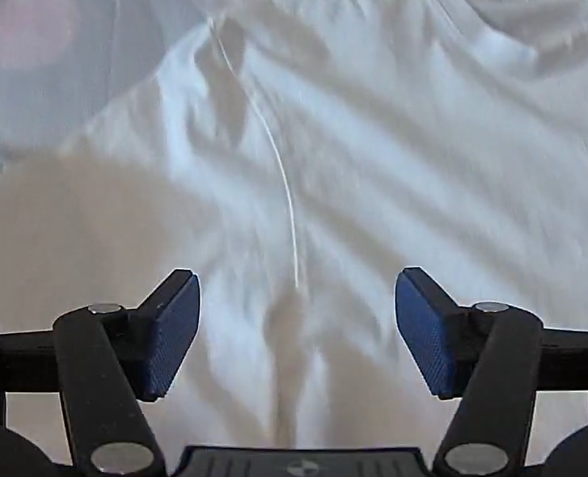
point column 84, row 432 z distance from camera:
69 millimeters
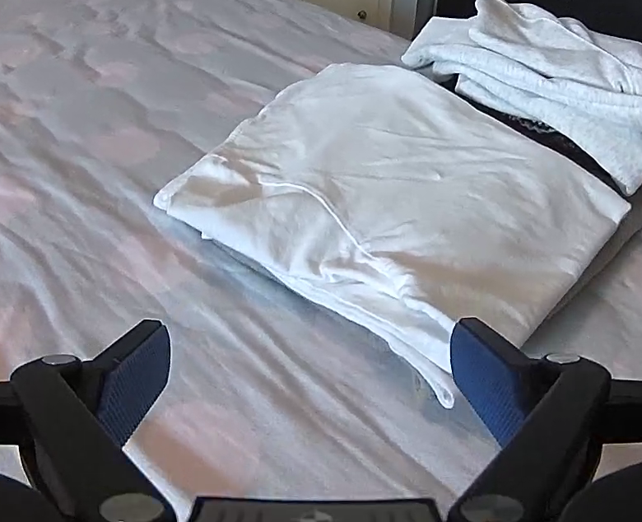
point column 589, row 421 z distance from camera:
84 millimeters
